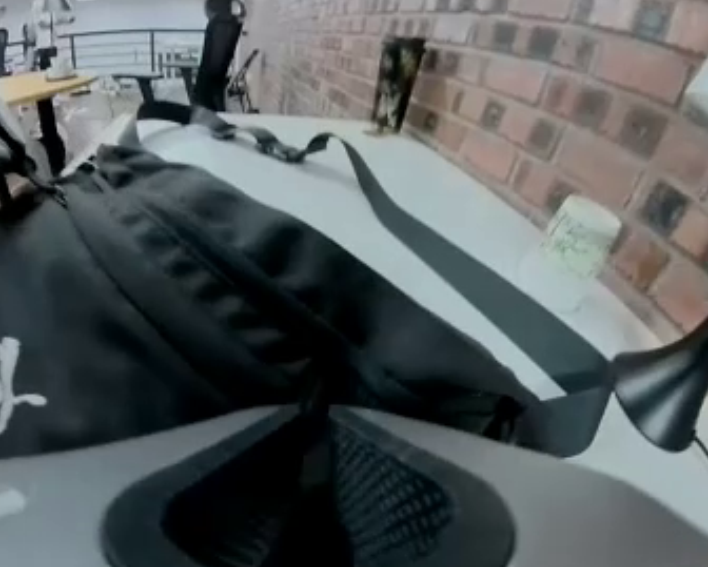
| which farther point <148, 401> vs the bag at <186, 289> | the bag at <186, 289> |
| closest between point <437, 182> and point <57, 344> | point <57, 344> |
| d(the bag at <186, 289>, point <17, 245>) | 12.5 cm |
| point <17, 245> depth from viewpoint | 12.9 cm |
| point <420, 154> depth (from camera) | 55.4 cm |
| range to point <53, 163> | 103.5 cm |
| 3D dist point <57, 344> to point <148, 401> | 5.4 cm |
